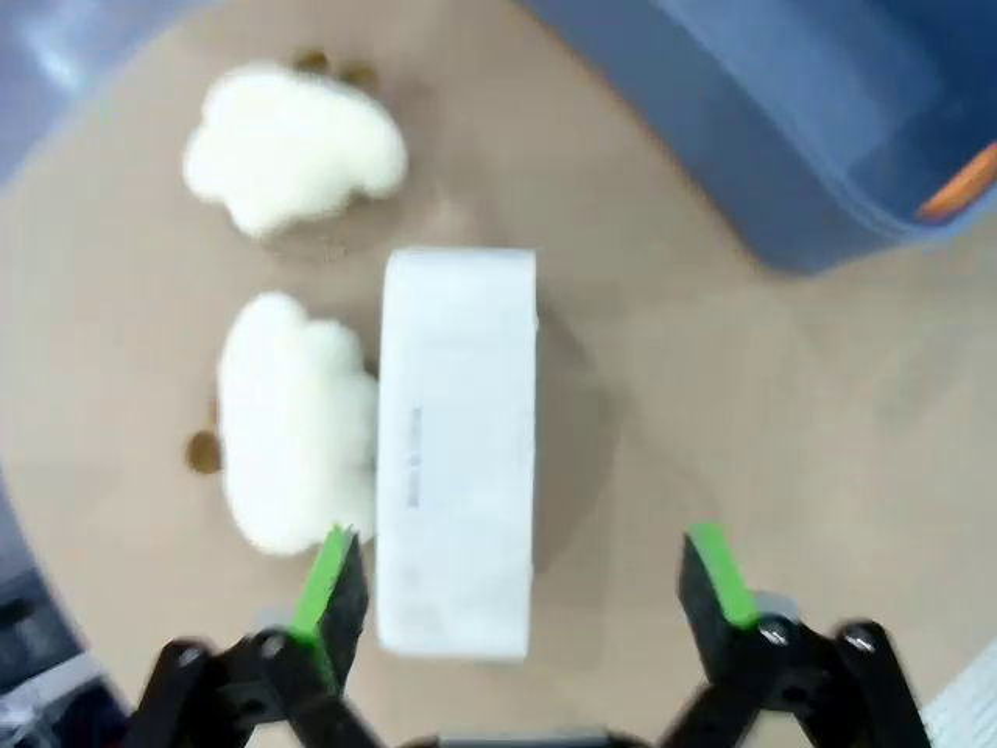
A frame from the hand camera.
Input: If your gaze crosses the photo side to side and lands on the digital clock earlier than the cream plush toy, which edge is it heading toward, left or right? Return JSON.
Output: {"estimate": "left"}
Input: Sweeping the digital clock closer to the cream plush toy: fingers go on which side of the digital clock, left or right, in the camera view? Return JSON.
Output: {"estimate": "right"}
